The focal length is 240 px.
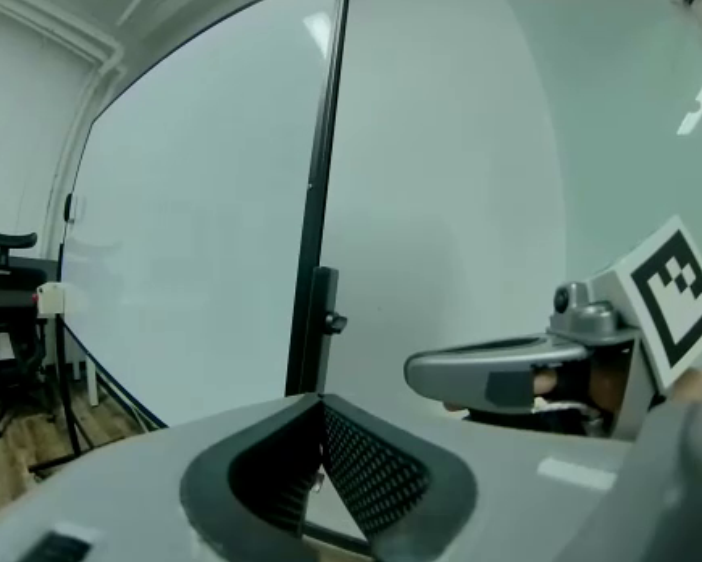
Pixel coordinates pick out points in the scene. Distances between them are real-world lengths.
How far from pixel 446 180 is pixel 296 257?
65.4cm

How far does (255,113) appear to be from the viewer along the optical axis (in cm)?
28.8

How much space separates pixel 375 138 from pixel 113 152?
837 millimetres

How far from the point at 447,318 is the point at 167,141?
0.824 metres

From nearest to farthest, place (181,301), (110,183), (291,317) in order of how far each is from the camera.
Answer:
(291,317) → (181,301) → (110,183)

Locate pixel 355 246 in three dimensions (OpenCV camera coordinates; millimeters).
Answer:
(17, -113, 788)

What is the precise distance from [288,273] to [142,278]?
329 millimetres

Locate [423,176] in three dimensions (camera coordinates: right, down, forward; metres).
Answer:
(0.237, -0.331, 0.739)

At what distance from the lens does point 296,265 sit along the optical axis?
259 mm

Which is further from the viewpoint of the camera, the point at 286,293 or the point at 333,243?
the point at 333,243

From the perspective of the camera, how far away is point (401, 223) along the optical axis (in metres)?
0.752

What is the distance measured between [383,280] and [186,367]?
585 millimetres

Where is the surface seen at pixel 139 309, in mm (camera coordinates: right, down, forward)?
(-396, 56, 359)

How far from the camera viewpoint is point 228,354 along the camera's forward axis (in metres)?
0.285

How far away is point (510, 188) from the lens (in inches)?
26.26

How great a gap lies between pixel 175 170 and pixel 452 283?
2.414 ft

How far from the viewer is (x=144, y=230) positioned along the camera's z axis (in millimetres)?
362

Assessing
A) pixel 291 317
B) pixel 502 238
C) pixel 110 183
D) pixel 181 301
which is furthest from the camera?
pixel 502 238

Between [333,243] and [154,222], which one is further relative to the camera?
[333,243]

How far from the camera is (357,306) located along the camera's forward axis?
2.553ft

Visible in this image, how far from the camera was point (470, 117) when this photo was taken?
70.2 cm

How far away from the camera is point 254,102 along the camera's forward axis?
29.1 centimetres

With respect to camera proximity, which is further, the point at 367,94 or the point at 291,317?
the point at 367,94
